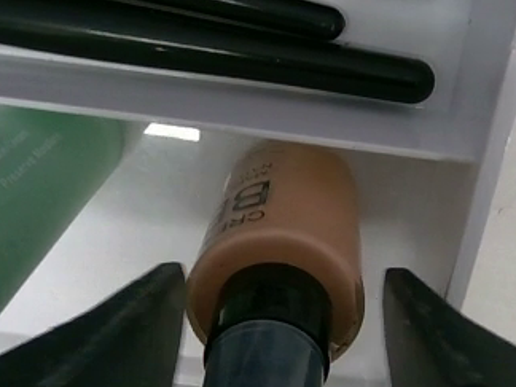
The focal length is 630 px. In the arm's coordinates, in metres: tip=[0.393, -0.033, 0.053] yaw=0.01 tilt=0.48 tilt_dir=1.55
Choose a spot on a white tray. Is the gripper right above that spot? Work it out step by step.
White tray: at (507, 54)
Going straight down, the gripper lands at: (284, 278)
Error right in the image ~ 0.044 m
Error up in the image ~ 0.055 m
Image right, in the arm's axes = (cos(yaw), sin(yaw)) = (cos(0.01), sin(0.01)) = (1.000, 0.010)
Image up, in the arm's axes = (-sin(yaw), cos(yaw)) = (-0.010, 1.000)
Move = error right * image right + error up * image up = 0.044 * (1.000, 0.010) + 0.055 * (-0.010, 1.000) = (0.043, 0.055) m
Target = tip + move = (0.393, -0.033) + (0.043, 0.055) = (0.436, 0.022) m
Distance to move = sqrt(0.043**2 + 0.055**2) = 0.070 m
Lined up (within 0.02 m)? 0.070 >= 0.02, so no
